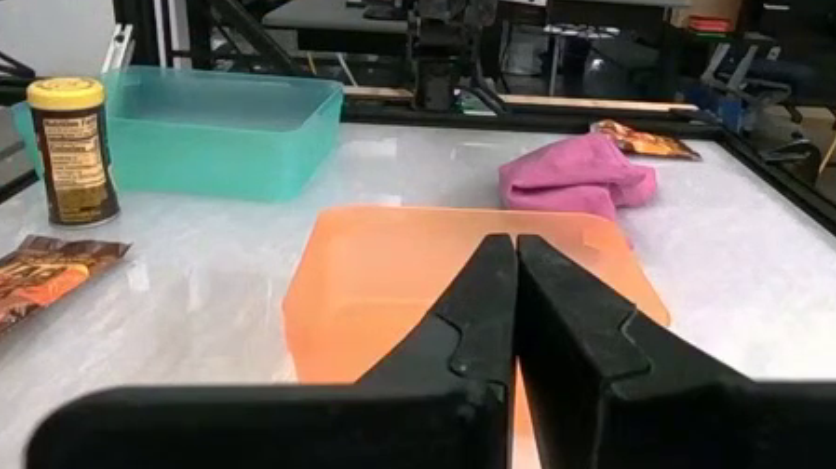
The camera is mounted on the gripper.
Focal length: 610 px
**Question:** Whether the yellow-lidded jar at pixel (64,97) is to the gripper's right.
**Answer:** nope

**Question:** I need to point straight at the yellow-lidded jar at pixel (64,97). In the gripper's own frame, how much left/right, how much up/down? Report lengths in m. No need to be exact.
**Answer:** 0.28 meters to the left / 0.05 meters down

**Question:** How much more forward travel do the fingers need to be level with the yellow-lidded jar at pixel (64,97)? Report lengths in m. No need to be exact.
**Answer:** approx. 0.30 meters

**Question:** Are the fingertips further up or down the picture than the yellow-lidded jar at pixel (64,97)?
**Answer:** down

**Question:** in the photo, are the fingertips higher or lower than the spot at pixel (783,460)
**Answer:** higher

